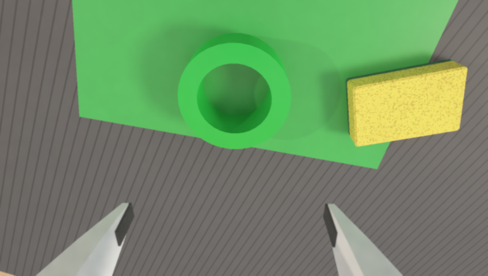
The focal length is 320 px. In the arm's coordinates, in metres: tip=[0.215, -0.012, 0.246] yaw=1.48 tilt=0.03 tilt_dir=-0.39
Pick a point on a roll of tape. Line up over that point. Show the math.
Roll of tape: at (221, 122)
Going straight down, the gripper lands at: (239, 82)
Gap right in the image: about -0.020 m
Gap up in the image: about -0.037 m
Image right, in the arm's axes = (cos(yaw), sin(yaw)) = (cos(1.48), sin(1.48)) = (0.091, 0.996)
Image up, in the arm's axes = (-sin(yaw), cos(yaw)) = (-0.996, 0.091)
Move = gap right * image right + gap up * image up = -0.020 * (0.091, 0.996) + (-0.037) * (-0.996, 0.091) = (0.035, -0.023) m
Target = tip + move = (0.215, -0.012) + (0.035, -0.023) = (0.250, -0.035) m
Distance to move = sqrt(0.035^2 + (-0.023)^2) = 0.042 m
Lined up already (within 0.02 m)? 0.042 >= 0.02, so no
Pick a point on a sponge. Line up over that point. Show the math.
Sponge: at (405, 102)
Going straight down, the gripper lands at: (239, 82)
Gap right in the image: about 0.177 m
Gap up in the image: about -0.011 m
Image right, in the arm's axes = (cos(yaw), sin(yaw)) = (cos(1.48), sin(1.48)) = (0.091, 0.996)
Image up, in the arm's axes = (-sin(yaw), cos(yaw)) = (-0.996, 0.091)
Move = gap right * image right + gap up * image up = 0.177 * (0.091, 0.996) + (-0.011) * (-0.996, 0.091) = (0.027, 0.175) m
Target = tip + move = (0.215, -0.012) + (0.027, 0.175) = (0.242, 0.163) m
Distance to move = sqrt(0.027^2 + 0.175^2) = 0.177 m
Lined up already (within 0.02 m)? 0.177 >= 0.02, so no
